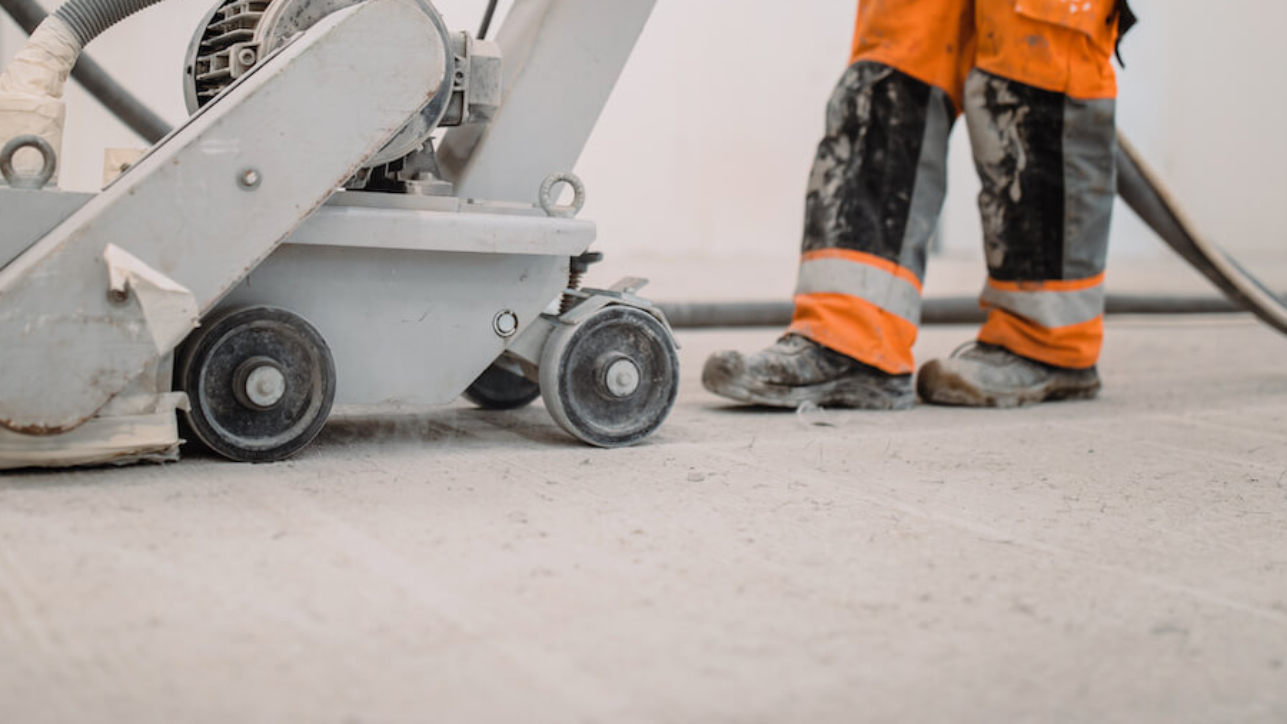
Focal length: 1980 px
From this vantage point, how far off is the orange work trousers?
About 2.87 metres from the camera.
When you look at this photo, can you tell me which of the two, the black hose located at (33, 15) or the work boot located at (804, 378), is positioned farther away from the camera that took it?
The farther one is the black hose.
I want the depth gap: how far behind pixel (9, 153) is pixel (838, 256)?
I'd say 0.66 metres.
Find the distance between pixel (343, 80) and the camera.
It's about 2.23 metres away.
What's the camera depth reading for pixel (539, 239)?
Roughly 2.39 metres from the viewpoint.
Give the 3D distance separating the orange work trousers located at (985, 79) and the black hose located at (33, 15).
Close to 1.60 metres.
